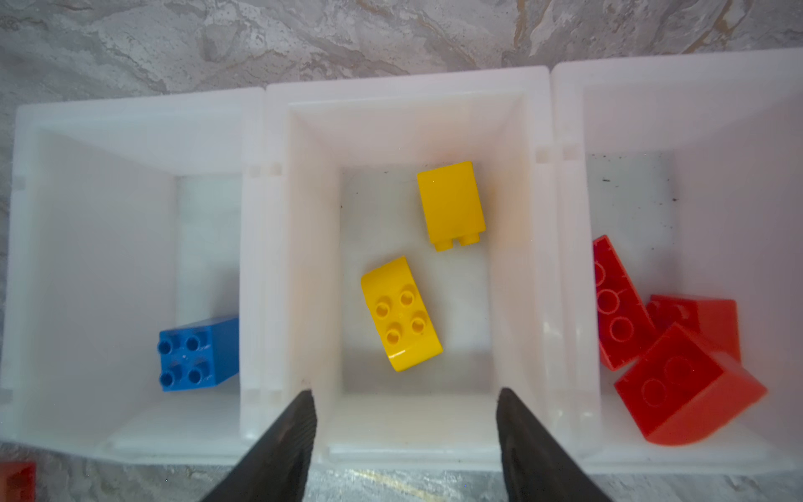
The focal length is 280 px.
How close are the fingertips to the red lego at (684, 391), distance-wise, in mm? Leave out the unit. 139
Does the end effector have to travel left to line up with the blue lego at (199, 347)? yes
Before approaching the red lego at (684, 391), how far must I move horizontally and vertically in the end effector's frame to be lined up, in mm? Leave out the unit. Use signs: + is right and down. 134, 30
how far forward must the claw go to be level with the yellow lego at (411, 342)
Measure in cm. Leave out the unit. 6.3
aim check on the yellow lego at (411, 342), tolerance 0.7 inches no
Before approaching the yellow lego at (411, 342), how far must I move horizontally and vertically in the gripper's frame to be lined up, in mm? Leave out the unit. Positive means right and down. 6, 36
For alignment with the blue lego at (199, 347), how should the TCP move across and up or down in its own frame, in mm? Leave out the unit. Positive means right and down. -110, 29
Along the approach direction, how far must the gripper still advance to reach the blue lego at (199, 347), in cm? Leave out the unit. 5.3
